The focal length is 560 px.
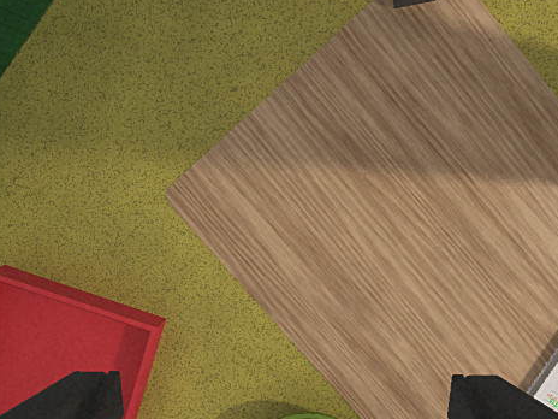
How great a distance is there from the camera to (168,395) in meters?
0.401

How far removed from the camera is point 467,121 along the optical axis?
366mm

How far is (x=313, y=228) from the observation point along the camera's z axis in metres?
0.380

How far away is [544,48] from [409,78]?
85mm

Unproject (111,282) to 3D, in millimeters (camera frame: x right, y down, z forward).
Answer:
(-119, 52, 395)

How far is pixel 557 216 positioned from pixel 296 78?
0.194 meters

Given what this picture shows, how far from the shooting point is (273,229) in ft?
1.254

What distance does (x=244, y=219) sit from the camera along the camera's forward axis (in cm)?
38.3

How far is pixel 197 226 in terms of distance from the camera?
386 millimetres

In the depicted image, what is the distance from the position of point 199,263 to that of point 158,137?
8.9 cm

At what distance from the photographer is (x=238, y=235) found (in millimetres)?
384

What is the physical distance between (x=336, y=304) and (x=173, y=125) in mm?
163

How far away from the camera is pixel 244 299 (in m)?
0.389

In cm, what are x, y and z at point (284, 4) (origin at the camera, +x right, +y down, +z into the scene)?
(0.3, -13.0, 36.8)

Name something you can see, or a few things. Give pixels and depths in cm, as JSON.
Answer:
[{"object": "tray", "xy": [52, 348], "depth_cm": 40.0}]
